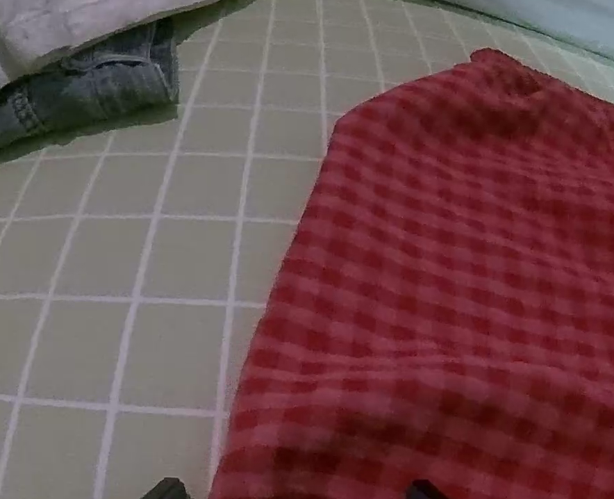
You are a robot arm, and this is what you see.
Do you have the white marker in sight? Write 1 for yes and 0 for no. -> 0
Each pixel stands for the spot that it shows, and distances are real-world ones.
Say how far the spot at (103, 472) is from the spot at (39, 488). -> 2.4 cm
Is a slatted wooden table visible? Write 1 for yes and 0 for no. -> 0
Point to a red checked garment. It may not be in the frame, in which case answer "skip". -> (540, 294)
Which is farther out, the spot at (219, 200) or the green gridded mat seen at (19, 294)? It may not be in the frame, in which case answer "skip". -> The spot at (219, 200)
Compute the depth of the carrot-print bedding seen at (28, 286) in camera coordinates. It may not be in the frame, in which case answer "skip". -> skip
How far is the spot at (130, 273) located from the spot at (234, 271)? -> 4.2 cm
